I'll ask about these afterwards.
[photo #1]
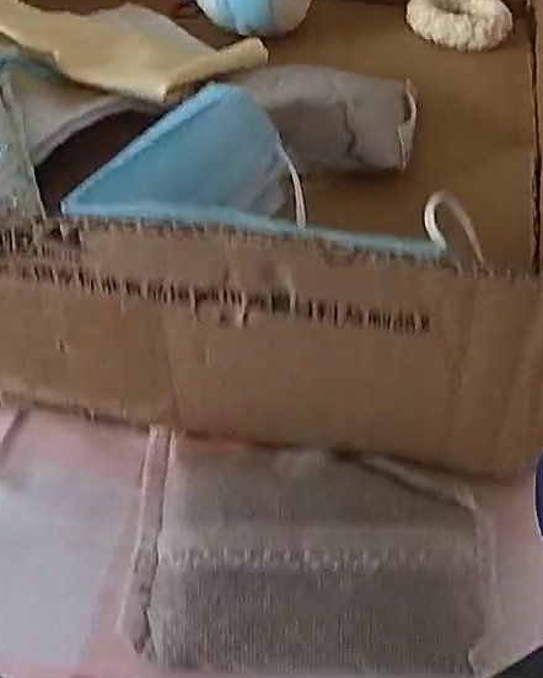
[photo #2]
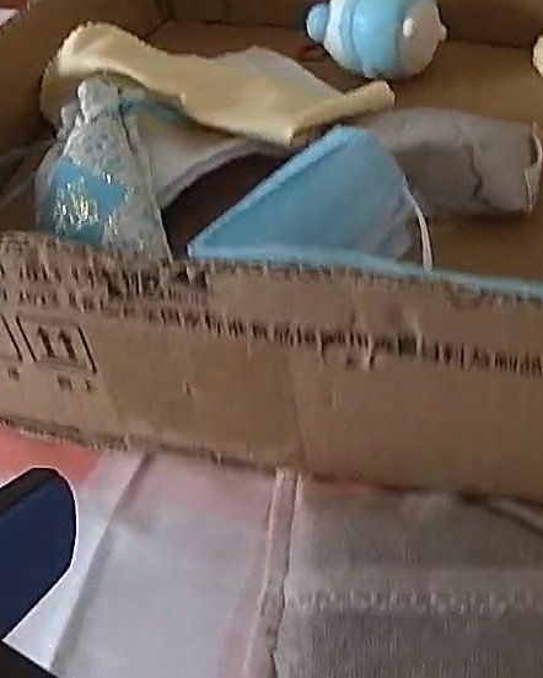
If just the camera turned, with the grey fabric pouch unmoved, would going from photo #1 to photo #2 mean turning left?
yes
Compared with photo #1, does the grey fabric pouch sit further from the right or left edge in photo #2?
left
